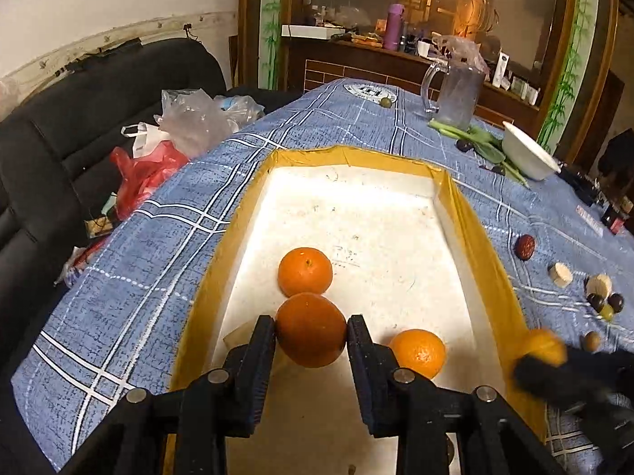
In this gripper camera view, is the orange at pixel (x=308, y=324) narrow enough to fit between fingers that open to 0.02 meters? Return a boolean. False
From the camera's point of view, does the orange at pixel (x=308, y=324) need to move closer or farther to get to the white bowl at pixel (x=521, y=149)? farther
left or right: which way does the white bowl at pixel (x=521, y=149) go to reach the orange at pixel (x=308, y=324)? left
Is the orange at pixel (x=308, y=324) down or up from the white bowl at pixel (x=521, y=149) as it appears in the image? down
